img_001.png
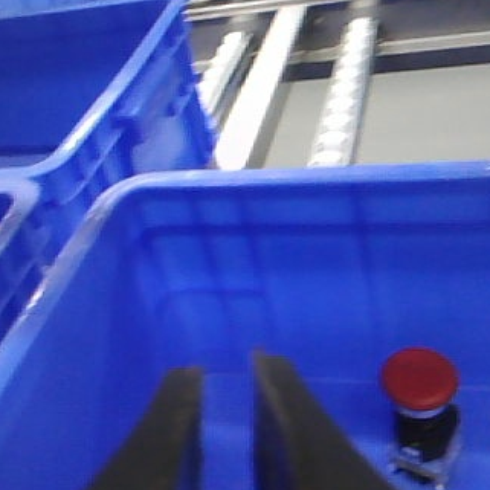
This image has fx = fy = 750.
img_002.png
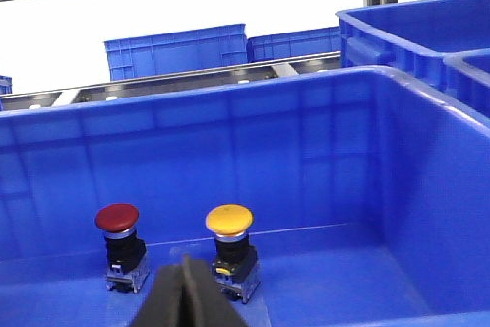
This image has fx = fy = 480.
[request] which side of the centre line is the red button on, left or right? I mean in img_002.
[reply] left
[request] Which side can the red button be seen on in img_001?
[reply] right
